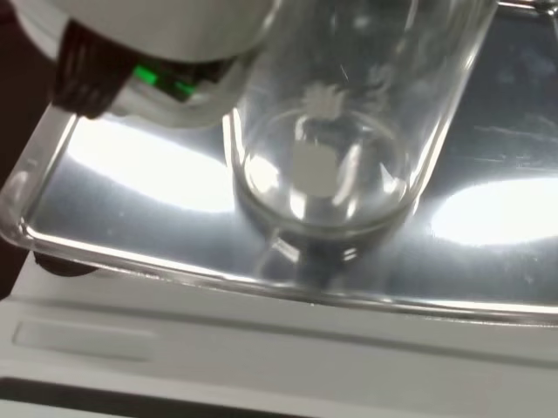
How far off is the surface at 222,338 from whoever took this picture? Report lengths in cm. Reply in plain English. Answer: Maybe 15.3 centimetres.
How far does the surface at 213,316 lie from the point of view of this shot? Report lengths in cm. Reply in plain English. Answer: Depth: 15.7 centimetres.
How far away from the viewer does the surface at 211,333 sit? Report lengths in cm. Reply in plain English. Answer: Somewhere near 15.3 centimetres.
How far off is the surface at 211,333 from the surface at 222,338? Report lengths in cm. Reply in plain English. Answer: 0.4 centimetres
